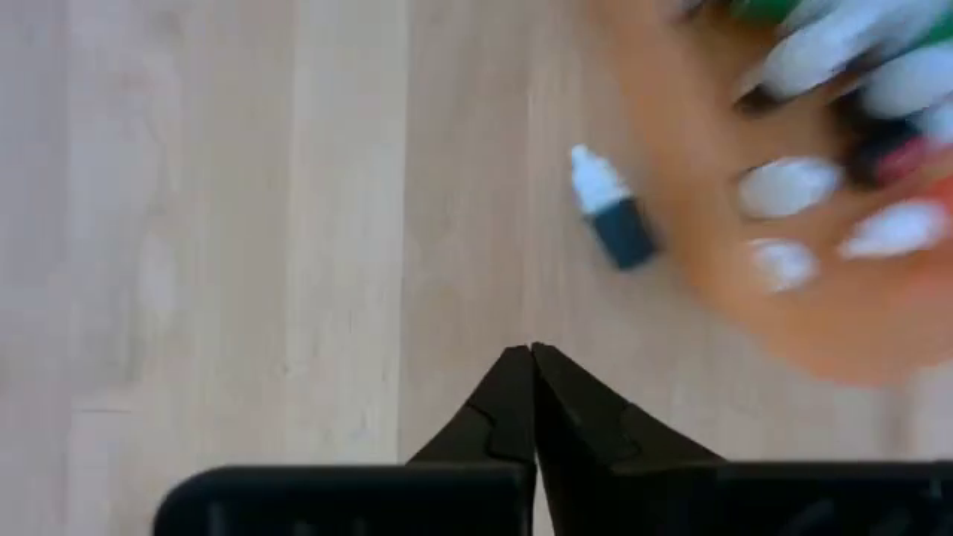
Need to align with the white cap seen at [597, 182]: what's my horizontal and vertical correction? Reply in plain English.
=> Centering the claw on the white cap seen at [597, 182] means moving it 3.5 cm right and 2.5 cm up.
At what distance from the camera does the white cap seen at [597, 182] appear? Reply in plain English.
=> The distance between the lens and the white cap seen at [597, 182] is 18.7 cm.
